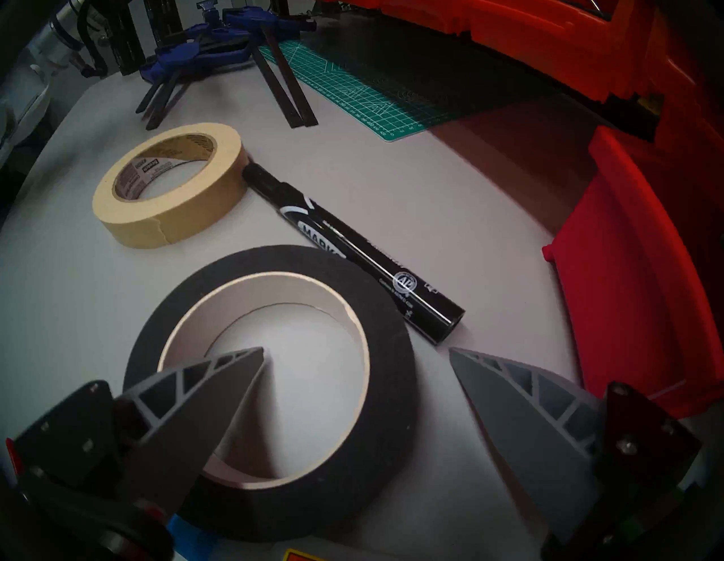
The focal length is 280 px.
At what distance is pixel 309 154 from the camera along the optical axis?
211 millimetres

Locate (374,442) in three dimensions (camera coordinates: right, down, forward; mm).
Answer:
(5, 48, 78)

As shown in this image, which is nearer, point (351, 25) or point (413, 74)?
point (413, 74)

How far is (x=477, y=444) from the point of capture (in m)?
0.100

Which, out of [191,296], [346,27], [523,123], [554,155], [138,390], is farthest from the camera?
[346,27]

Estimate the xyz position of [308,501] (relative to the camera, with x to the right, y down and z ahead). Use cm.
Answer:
(-1.5, 6.6, 7.3)

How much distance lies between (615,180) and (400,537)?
15.1 cm

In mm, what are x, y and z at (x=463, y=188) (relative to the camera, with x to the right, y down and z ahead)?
(72, -61, 182)

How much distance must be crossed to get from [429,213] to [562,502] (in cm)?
15.2

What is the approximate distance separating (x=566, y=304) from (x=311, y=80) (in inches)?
13.44

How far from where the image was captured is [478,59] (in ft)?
1.116

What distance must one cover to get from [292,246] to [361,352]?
0.184 ft

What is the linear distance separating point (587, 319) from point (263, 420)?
0.143 meters

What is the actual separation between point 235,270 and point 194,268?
56mm

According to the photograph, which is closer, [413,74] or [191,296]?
[191,296]

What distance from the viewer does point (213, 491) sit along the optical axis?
0.068m

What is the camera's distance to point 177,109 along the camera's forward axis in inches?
11.36

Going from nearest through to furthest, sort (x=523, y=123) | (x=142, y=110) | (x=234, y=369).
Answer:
(x=234, y=369), (x=523, y=123), (x=142, y=110)

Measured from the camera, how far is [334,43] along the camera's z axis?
0.393 metres

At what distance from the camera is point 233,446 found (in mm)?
102

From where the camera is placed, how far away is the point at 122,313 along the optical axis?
0.453ft

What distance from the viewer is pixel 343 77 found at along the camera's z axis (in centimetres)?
29.9

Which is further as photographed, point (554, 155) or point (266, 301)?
point (554, 155)
